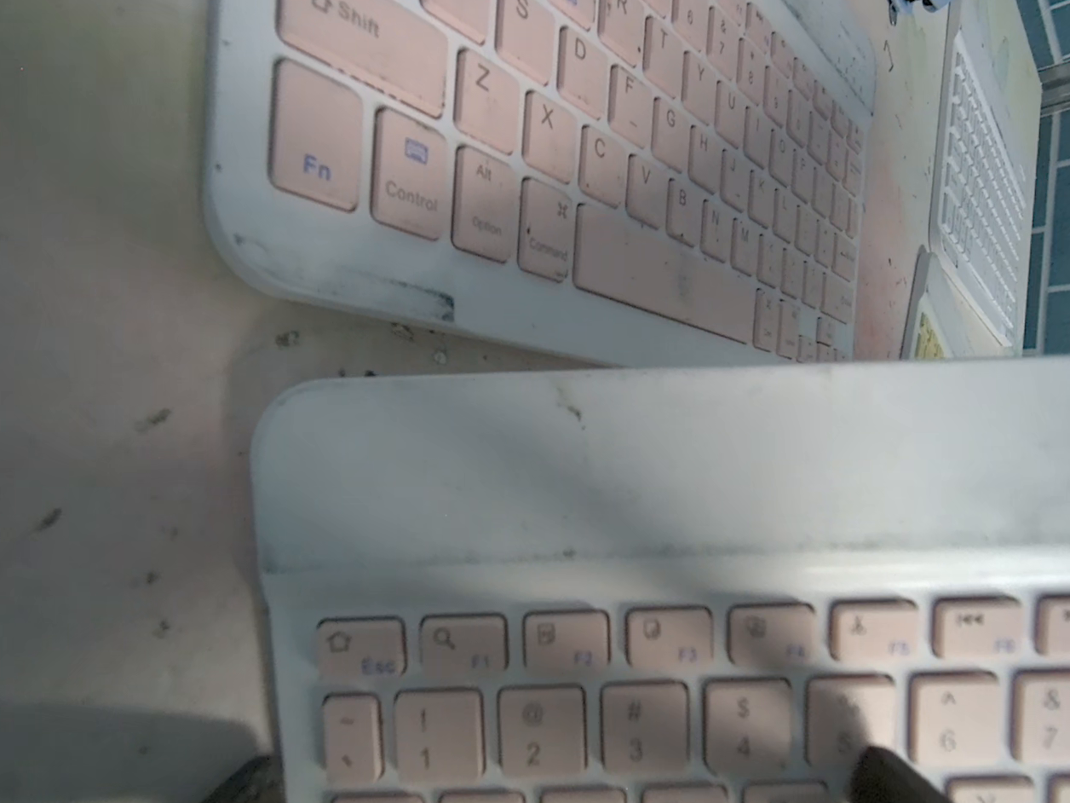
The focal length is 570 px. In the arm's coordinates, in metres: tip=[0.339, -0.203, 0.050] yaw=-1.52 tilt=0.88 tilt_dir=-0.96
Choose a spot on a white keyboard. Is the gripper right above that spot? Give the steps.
White keyboard: pixel (538, 129)
Spot straight below the gripper: (570, 756)
Gap right in the picture: about 0.019 m (as if seen from straight overhead; perspective puts the point's pixel left of the landing spot)
Gap up in the picture: about 0.110 m
Picture right, in the arm's axes = (cos(yaw), sin(yaw)) = (cos(-1.52), sin(-1.52)) = (0.051, -0.999)
Picture up, in the arm's axes = (-sin(yaw), cos(yaw)) = (0.999, 0.051)
Move = gap right * picture right + gap up * picture up = 0.019 * (0.051, -0.999) + 0.110 * (0.999, 0.051) = (0.111, -0.013) m
Target = tip + move = (0.339, -0.203) + (0.111, -0.013) = (0.450, -0.216) m
Distance to move = sqrt(0.111^2 + (-0.013)^2) = 0.112 m
Lined up (within 0.02 m)? 0.112 >= 0.02, so no
